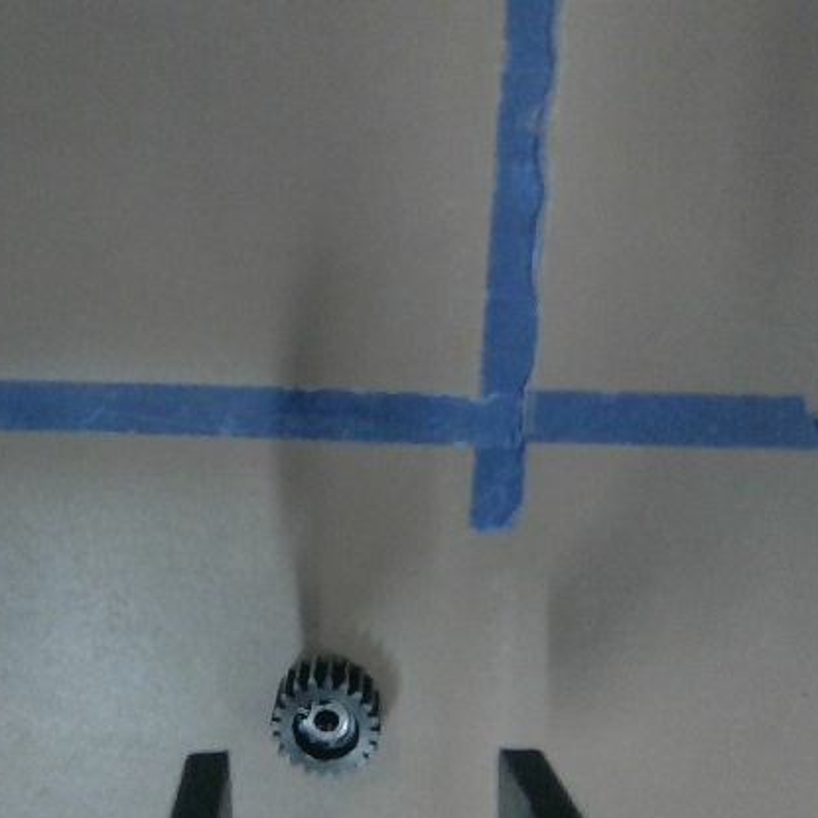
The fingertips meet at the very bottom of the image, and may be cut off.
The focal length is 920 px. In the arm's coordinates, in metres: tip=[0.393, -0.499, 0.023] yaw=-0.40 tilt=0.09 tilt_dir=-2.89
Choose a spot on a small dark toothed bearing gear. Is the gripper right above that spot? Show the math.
Small dark toothed bearing gear: pixel (324, 720)
Going straight down, the gripper lands at: (363, 739)
Offset right in the picture ≈ -0.008 m
Offset up in the picture ≈ 0.003 m
Picture right, in the arm's axes = (cos(yaw), sin(yaw)) = (cos(-0.40), sin(-0.40)) = (0.921, -0.389)
Picture up, in the arm's axes = (-sin(yaw), cos(yaw)) = (0.389, 0.921)
Move = offset right * picture right + offset up * picture up = -0.008 * (0.921, -0.389) + 0.003 * (0.389, 0.921) = (-0.006, 0.006) m
Target = tip + move = (0.393, -0.499) + (-0.006, 0.006) = (0.387, -0.493) m
Length of the move = sqrt((-0.006)^2 + 0.006^2) = 0.008 m
Lined up (within 0.02 m)? 0.008 < 0.02, so yes
